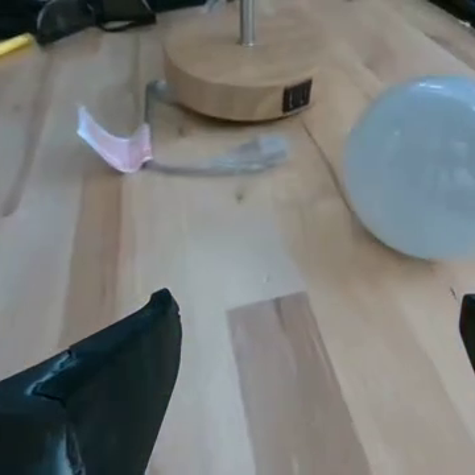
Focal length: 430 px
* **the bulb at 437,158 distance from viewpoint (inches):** 7.9
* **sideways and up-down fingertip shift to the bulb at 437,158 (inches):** 2.4 right / 0.8 up
